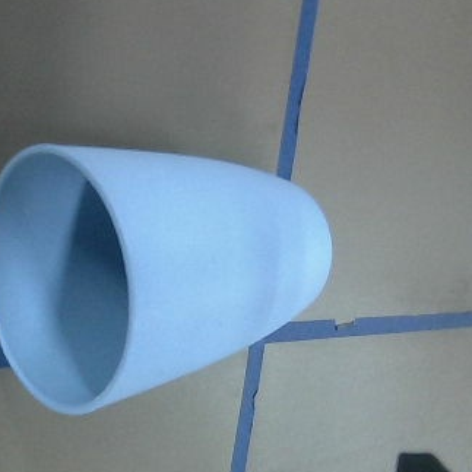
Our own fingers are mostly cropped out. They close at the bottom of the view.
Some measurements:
Is the cup positioned less than 8 cm from the arm's fingertips? Yes or no?
Answer: yes
